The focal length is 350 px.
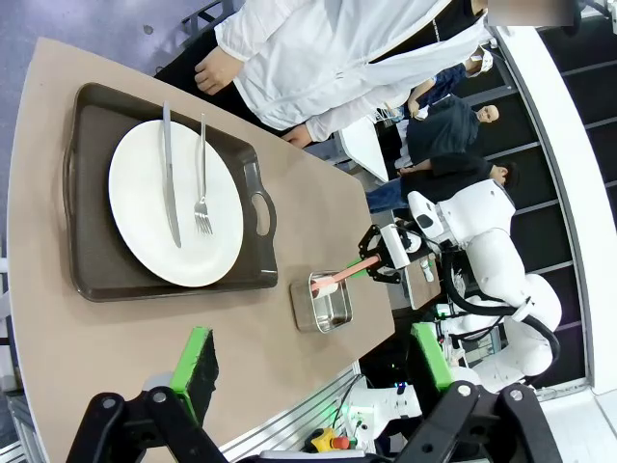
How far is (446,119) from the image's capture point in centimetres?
272.5

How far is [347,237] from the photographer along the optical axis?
1062 millimetres

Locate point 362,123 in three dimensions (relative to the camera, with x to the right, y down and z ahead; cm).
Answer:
(27.3, -56.2, 167.0)

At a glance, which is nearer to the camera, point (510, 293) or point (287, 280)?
point (510, 293)

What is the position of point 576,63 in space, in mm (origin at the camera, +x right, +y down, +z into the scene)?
(3373, -2171, 3035)

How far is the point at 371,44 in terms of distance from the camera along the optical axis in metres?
0.661

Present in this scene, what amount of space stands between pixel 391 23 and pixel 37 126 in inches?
25.91

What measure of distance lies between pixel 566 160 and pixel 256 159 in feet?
13.387

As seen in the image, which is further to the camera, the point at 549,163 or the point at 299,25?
the point at 549,163

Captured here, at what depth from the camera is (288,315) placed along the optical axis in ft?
2.250

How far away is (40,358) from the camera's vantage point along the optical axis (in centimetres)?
27.2

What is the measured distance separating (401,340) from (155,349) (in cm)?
202.0

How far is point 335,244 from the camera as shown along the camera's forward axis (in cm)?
96.3

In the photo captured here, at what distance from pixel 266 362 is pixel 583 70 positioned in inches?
190.10

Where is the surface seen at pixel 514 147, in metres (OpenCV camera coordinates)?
(2.539, -1.101, 3.682)

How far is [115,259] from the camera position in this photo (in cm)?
38.8

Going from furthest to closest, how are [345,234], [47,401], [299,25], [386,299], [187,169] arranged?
[386,299] → [345,234] → [299,25] → [187,169] → [47,401]

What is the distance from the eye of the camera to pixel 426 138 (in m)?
2.846

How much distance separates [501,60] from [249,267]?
461.8 centimetres

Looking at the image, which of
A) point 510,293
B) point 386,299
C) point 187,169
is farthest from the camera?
point 386,299

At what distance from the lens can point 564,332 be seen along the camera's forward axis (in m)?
3.431

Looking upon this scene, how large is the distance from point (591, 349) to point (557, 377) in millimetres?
642

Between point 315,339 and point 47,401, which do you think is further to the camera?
point 315,339
